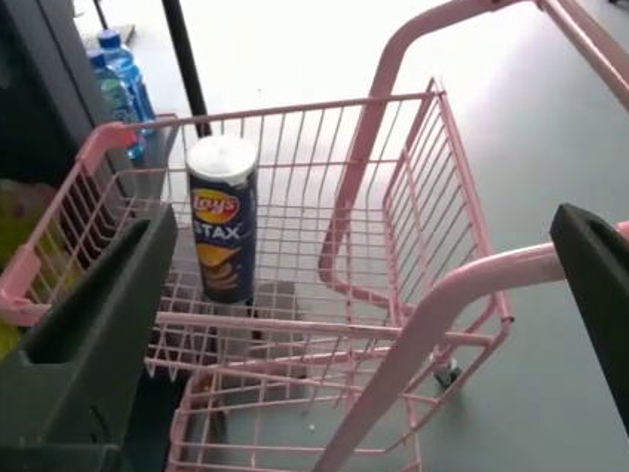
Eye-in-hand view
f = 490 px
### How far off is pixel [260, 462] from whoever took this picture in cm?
100.5 centimeters.

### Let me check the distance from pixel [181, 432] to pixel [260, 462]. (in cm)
17.4 centimeters.

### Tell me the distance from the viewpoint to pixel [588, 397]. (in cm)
109.4 centimeters.

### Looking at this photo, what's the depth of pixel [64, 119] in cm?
59.4 centimeters.

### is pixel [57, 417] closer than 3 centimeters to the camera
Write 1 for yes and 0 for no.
0

